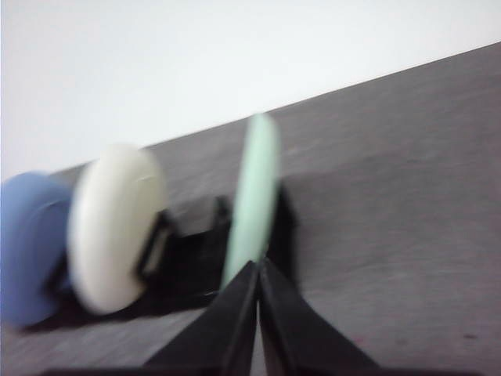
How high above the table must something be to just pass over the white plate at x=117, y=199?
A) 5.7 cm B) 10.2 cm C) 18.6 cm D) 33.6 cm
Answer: C)
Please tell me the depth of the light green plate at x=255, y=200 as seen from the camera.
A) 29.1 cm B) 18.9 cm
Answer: A)
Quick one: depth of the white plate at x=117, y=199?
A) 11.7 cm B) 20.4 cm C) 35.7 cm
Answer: C)
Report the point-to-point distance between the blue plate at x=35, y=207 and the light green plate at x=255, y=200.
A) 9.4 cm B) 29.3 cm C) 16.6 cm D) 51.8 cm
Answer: B)
